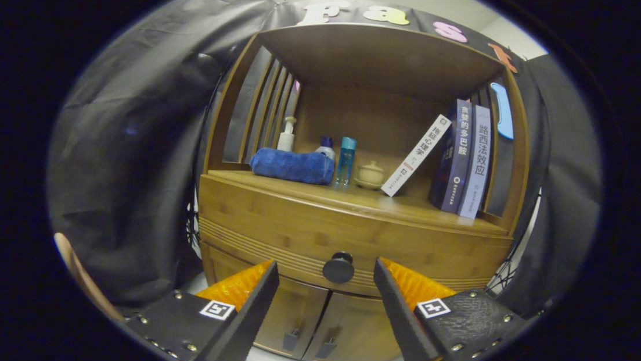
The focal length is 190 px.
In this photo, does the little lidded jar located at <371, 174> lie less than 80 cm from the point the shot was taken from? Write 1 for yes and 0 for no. 1
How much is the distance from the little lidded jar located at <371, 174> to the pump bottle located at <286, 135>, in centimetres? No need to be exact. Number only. 27
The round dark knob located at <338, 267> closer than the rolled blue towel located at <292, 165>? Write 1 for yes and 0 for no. 1
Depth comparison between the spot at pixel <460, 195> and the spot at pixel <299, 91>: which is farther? spot at pixel <299, 91>
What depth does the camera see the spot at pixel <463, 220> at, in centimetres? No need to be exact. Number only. 24
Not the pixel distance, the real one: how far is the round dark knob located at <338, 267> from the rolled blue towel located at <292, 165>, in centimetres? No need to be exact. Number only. 23
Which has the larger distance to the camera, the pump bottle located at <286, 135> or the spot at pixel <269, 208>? pump bottle located at <286, 135>
